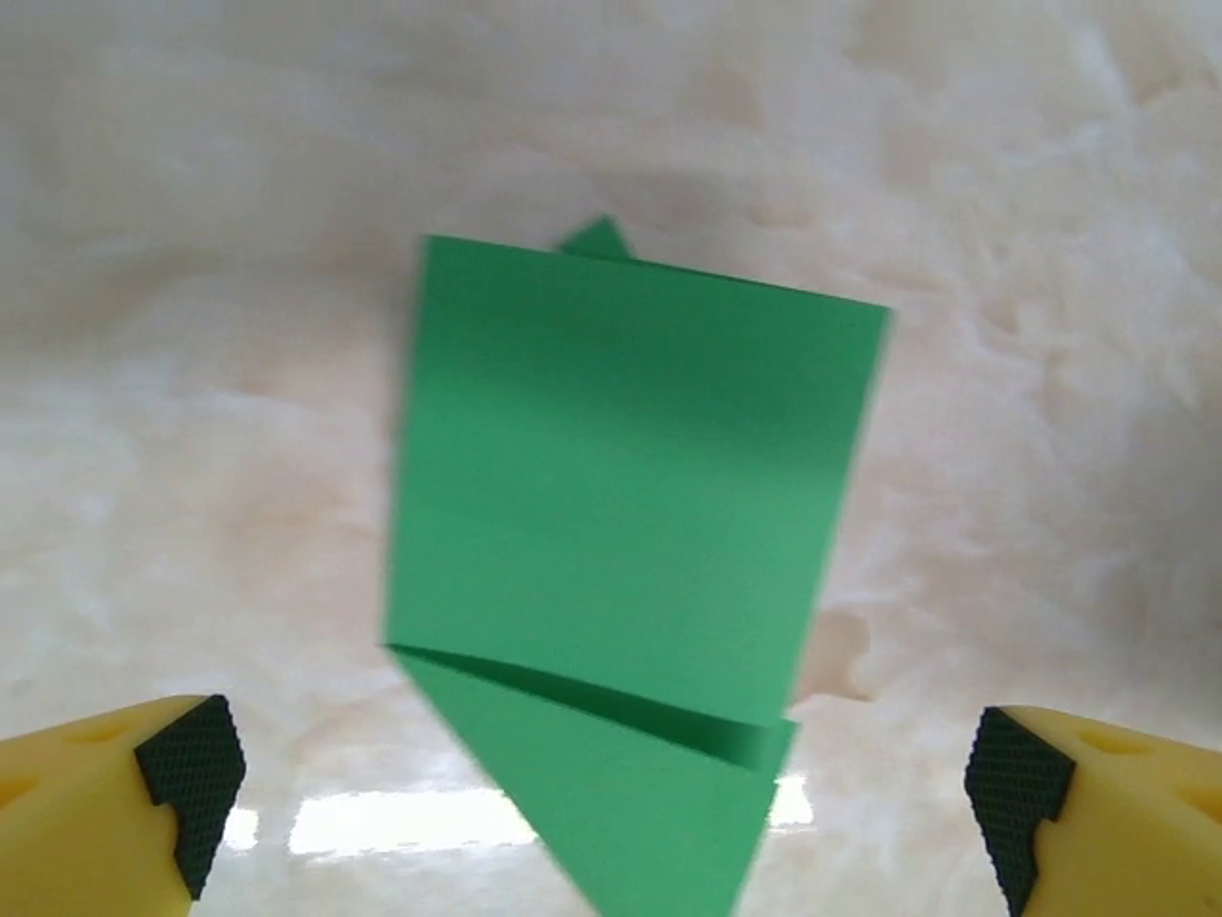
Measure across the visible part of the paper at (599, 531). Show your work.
True span: about 13.7 cm
Endpoints: (531, 825), (661, 266)
Span in pixels = sqrt((661 - 531)^2 + (825 - 266)^2) = 574 px
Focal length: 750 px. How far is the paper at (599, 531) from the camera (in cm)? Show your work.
Depth = focal length * true span / span in pixels = 750 * 13.7 / 574 = 17.9 cm
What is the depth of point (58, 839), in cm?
6.5
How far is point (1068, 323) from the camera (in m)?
0.214
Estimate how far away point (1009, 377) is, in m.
0.211
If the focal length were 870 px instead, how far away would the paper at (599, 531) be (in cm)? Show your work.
Depth = focal length * true span / span in pixels = 870 * 13.7 / 574 = 20.8 cm
